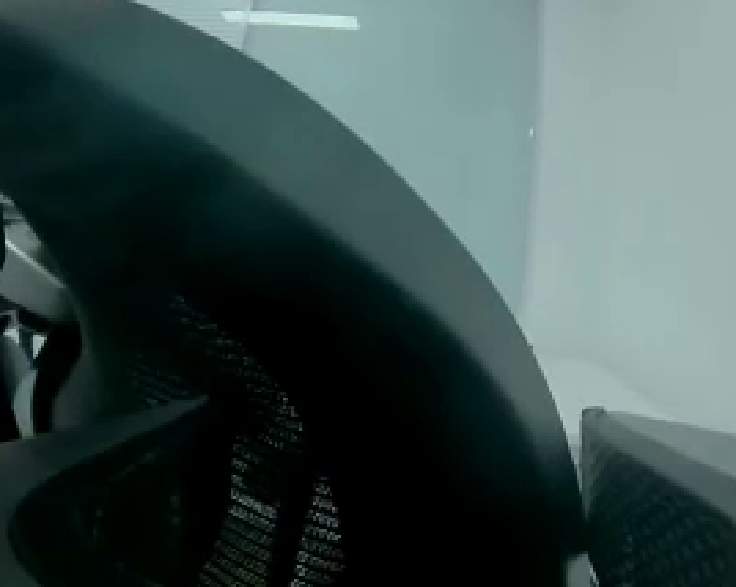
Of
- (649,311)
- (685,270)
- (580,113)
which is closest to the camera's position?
(685,270)

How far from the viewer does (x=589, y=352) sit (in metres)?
1.319

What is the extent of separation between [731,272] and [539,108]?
847 mm

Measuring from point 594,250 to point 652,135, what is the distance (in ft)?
1.464

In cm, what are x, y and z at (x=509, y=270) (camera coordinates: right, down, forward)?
(47.0, -6.8, 134.2)

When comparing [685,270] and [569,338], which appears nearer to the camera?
[685,270]

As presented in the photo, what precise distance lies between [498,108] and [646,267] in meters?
0.710

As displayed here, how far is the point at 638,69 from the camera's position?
100.3 centimetres

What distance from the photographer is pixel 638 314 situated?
104.1 cm

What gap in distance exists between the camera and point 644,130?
0.998 meters

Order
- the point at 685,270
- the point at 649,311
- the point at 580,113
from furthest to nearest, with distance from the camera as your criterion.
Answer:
the point at 580,113 → the point at 649,311 → the point at 685,270

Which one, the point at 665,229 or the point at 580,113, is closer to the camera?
the point at 665,229

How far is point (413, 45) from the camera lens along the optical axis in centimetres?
126.7

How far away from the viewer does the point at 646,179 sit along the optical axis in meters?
0.999

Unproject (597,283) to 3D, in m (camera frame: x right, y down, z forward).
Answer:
(0.774, -0.009, 1.300)

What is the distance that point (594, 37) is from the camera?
1182mm

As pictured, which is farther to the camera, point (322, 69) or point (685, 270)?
point (322, 69)

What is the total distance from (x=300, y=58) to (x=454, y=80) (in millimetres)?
558

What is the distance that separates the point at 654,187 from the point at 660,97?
26.3 cm

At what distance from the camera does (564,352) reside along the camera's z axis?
1.324 meters

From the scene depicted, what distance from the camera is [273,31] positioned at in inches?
51.37

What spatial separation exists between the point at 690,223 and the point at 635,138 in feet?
1.267

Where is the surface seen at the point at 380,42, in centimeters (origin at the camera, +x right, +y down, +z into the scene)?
(3.3, -87.3, 127.6)
